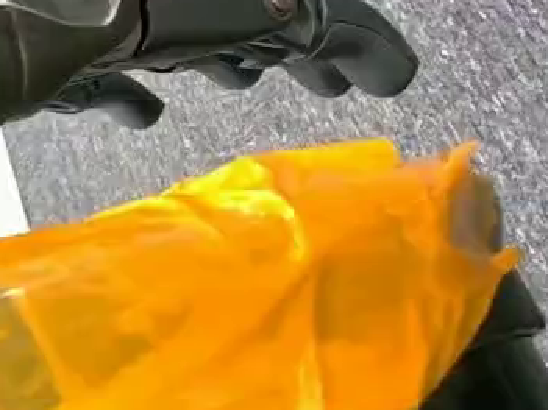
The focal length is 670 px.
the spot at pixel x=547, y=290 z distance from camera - 562 mm.
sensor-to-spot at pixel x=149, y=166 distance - 922 mm.
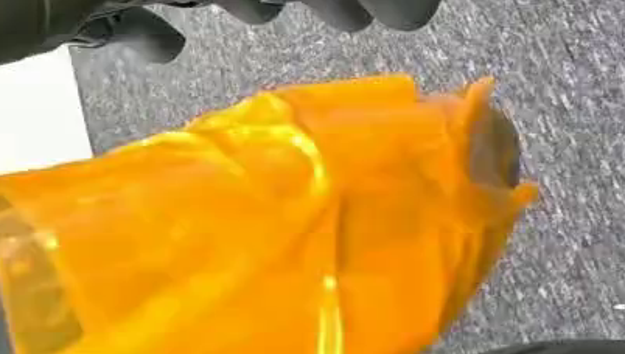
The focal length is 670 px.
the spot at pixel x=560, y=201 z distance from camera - 572 mm.
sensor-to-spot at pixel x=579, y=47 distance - 558 mm.
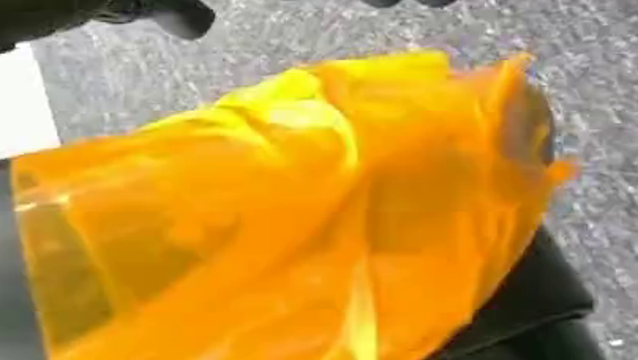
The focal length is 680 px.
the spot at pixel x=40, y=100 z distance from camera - 1244 mm.
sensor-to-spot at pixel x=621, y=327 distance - 554 mm.
